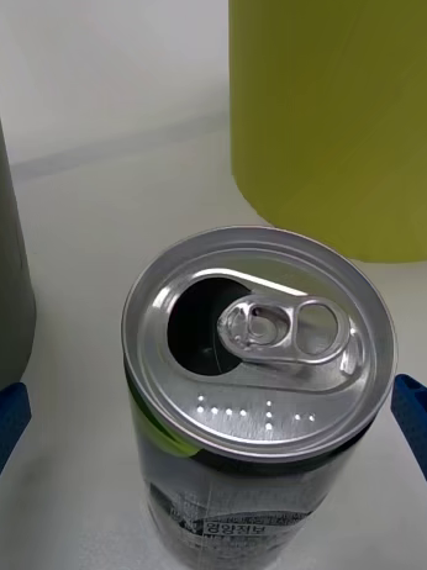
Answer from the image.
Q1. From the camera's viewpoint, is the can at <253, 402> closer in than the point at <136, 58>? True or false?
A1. True.

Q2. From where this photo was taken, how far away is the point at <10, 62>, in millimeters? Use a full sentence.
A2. Along the camera's viewing axis, the point at <10, 62> is 370 mm out.

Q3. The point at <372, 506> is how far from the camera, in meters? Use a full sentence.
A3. The camera sees the point at <372, 506> at a depth of 0.173 m.

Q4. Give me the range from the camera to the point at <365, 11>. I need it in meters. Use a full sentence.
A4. In camera coordinates, the point at <365, 11> has a depth of 0.159 m.

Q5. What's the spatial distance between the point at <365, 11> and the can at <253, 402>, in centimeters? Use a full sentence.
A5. The Euclidean distance from the point at <365, 11> to the can at <253, 402> measures 14.2 cm.

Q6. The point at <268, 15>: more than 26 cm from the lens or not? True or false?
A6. False.

